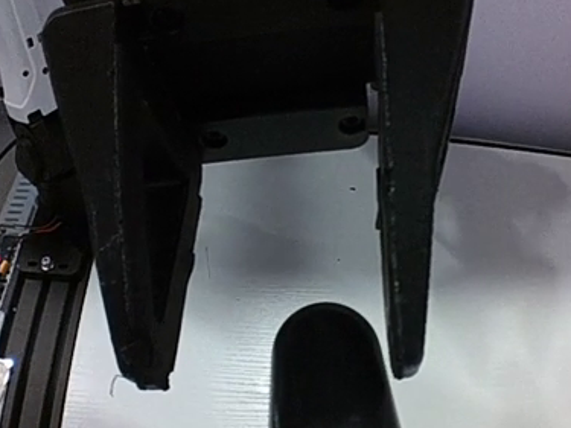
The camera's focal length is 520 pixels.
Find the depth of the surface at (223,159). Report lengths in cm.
15.5

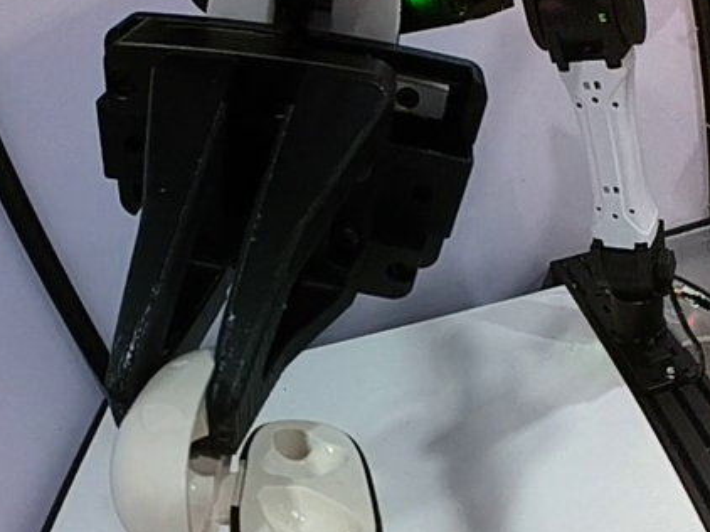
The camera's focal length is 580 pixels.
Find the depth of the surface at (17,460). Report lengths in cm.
62.9

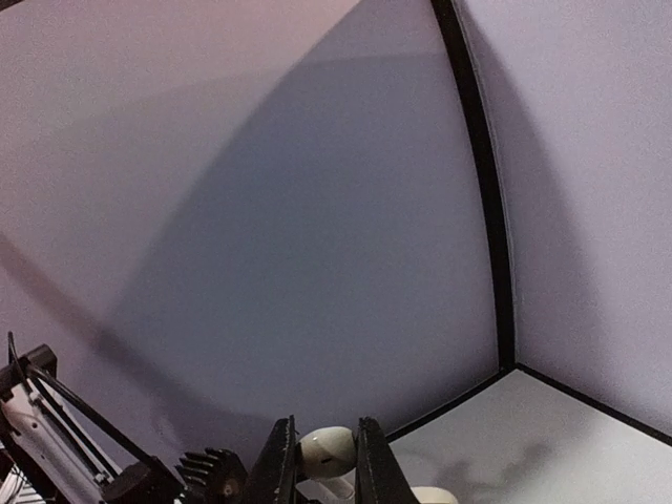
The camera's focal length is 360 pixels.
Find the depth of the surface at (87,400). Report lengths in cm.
47.6

